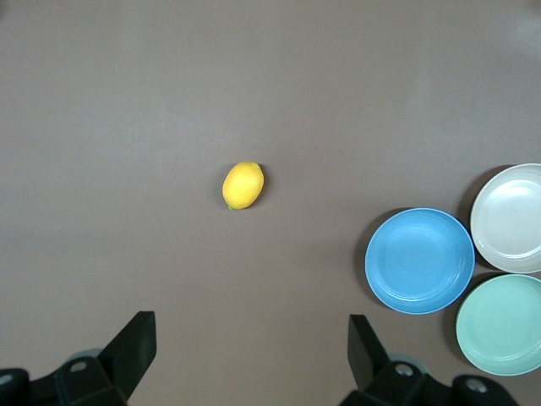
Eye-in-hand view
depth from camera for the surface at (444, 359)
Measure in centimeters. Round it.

approx. 63 centimetres

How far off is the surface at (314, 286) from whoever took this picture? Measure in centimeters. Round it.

approx. 62 centimetres

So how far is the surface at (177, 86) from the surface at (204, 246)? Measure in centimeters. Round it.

approx. 29 centimetres

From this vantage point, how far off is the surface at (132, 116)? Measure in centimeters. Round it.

approx. 59 centimetres

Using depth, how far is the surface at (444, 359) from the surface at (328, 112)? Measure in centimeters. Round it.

approx. 52 centimetres

